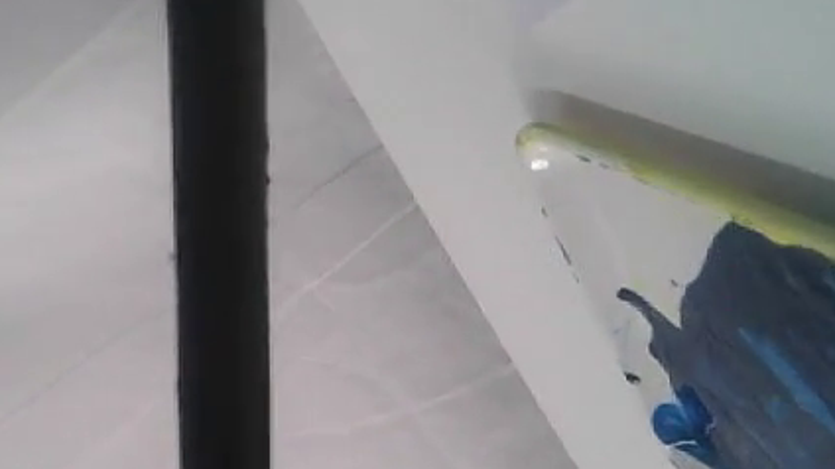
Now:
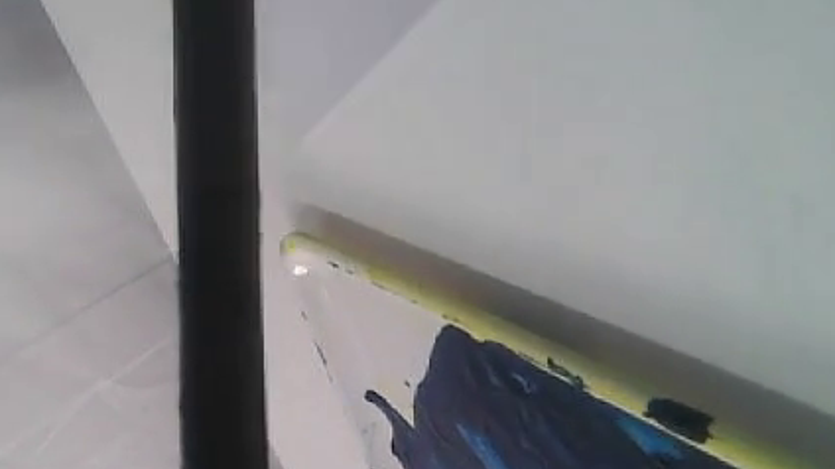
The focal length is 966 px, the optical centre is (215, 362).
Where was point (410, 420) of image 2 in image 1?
[675, 321]
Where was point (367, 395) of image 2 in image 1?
[620, 293]
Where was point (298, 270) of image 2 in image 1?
[536, 165]
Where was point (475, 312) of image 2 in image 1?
[772, 210]
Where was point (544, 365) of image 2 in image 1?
out of view
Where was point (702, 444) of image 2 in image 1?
out of view
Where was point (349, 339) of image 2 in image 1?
[600, 236]
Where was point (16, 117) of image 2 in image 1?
hidden
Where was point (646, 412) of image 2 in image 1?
out of view
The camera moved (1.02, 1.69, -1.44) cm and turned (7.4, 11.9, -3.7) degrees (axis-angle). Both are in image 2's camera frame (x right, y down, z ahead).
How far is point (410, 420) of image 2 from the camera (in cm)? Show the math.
In image 1: (675, 321)
Lens distortion: small
With the camera's turn undone = (675, 321) rotated by (-7.4, -11.9, 3.7) degrees = (447, 466)
Parallax in y = 466 - 420 = 46 px
Pixels from centre = 466 - 362 = 104 px
Depth = (focal length * move down - pixels from centre * move ahead) / parallax = (966 * 1.69 - 104 * (-1.44)) / 46 = (1632.54 - (-149.76)) / 46 = 1782.3 / 46 = 38.7 cm
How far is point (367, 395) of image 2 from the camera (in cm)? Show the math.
In image 1: (620, 293)
Lens distortion: small
With the camera's turn undone = (620, 293) rotated by (-7.4, -11.9, 3.7) degrees = (400, 437)
Parallax in y = 437 - 395 = 42 px
Pixels from centre = 437 - 362 = 75 px
Depth = (focal length * move down - pixels from centre * move ahead) / parallax = (966 * 1.69 - 75 * (-1.44)) / 42 = (1632.54 - (-108)) / 42 = 1740.54 / 42 = 41.4 cm
